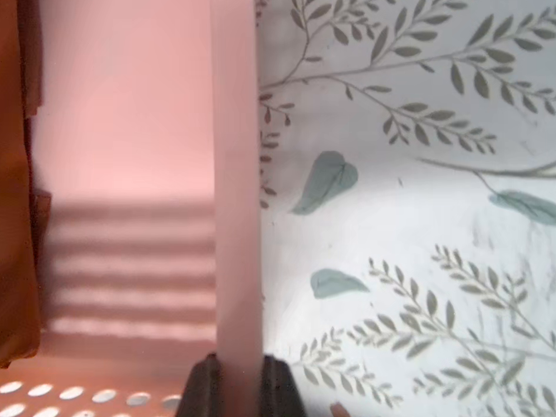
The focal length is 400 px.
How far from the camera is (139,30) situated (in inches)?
6.78

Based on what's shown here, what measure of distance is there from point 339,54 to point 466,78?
5.3cm

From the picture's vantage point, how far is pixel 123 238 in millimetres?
182

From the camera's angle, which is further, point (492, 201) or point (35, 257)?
point (35, 257)

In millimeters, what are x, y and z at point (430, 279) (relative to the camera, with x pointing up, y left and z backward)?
(-26, -61, -171)

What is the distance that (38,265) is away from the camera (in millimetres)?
188

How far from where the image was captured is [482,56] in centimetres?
16.4

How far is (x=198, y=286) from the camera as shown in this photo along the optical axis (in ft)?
0.591

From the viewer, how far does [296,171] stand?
6.90 inches

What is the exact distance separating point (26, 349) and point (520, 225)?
8.68 inches

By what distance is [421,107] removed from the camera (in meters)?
0.168

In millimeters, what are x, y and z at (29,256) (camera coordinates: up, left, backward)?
(-20, 115, -178)

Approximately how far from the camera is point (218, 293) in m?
0.097

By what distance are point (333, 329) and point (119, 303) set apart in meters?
0.098

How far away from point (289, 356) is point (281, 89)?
10.9cm

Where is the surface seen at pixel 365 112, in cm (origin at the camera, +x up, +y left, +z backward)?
(3.9, -3.7, -17.1)

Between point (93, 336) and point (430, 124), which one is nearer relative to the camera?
point (430, 124)

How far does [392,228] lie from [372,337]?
0.142ft

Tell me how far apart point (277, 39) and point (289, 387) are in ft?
0.450

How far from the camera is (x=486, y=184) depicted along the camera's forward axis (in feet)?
0.546
